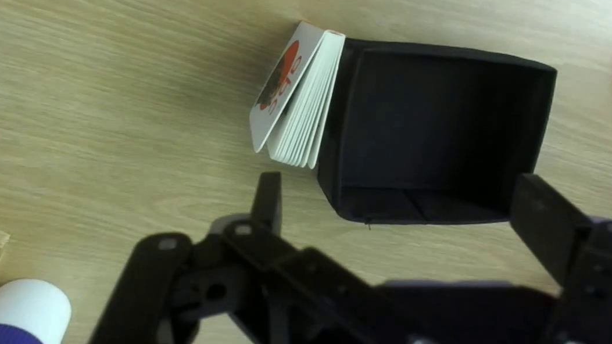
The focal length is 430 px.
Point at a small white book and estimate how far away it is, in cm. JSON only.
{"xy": [290, 107], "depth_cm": 27.5}
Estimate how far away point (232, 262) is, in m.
0.110
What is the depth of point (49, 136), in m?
0.339
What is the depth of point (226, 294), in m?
0.115
